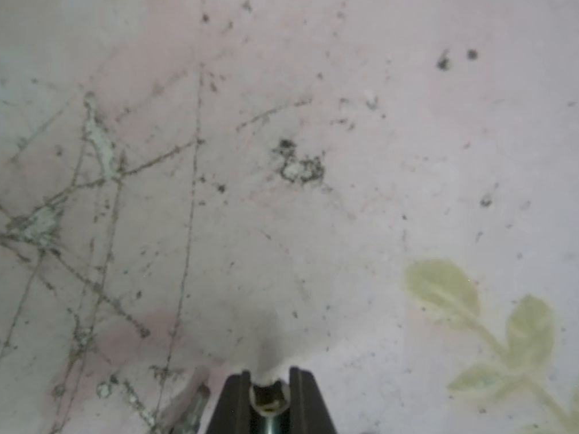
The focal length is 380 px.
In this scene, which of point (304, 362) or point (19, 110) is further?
point (304, 362)

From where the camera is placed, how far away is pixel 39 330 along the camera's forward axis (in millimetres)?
100

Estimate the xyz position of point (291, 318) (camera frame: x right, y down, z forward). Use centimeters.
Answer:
(0.0, 2.5, 10.6)

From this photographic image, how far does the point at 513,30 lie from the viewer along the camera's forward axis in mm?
84

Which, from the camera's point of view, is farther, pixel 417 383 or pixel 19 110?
pixel 417 383

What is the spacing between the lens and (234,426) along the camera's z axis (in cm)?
7.9

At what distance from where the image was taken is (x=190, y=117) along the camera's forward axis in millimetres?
84

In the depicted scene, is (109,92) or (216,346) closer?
(109,92)

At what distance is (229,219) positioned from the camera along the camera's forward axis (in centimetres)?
9.4

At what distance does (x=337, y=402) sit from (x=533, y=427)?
0.203 feet

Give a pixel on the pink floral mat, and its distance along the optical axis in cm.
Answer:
(321, 79), 8.4 cm

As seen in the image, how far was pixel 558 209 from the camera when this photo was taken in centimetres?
10.1

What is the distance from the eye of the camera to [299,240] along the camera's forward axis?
9.7cm

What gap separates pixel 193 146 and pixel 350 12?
0.044 m

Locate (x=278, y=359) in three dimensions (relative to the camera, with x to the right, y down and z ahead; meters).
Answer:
(-0.003, 0.036, 0.110)

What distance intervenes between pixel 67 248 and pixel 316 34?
0.247 feet

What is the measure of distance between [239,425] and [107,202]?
5.4 centimetres

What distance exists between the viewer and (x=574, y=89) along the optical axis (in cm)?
9.0
